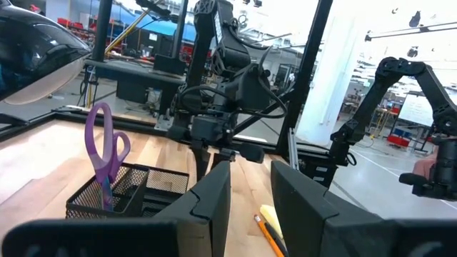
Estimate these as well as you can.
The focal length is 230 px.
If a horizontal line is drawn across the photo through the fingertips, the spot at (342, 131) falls above it.
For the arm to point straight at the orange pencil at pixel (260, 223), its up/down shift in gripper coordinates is 20.0 centimeters down.
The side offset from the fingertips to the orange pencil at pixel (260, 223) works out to 3.6 centimeters to the right.
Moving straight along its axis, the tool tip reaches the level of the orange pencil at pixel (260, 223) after 18.8 centimeters.
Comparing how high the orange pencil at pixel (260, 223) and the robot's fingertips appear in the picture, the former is lower.
